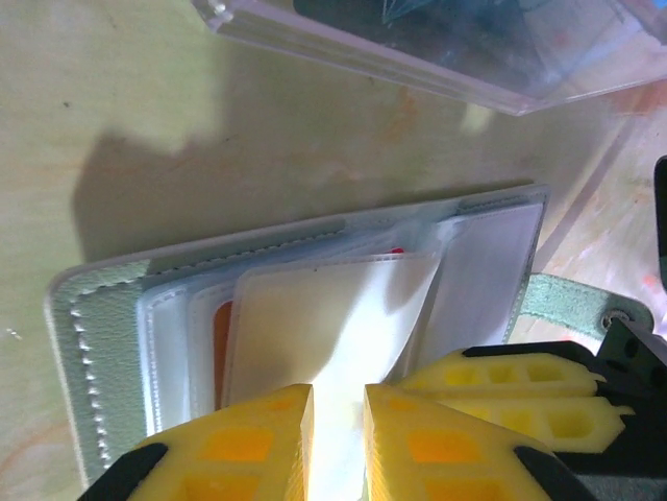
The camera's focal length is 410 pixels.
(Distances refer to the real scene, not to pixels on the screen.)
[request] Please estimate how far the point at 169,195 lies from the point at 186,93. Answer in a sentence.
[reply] I'd say 17 millimetres.
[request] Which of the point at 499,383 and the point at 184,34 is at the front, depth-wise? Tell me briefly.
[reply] Going with the point at 184,34.
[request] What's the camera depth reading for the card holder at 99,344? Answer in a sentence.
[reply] That's 70 millimetres.
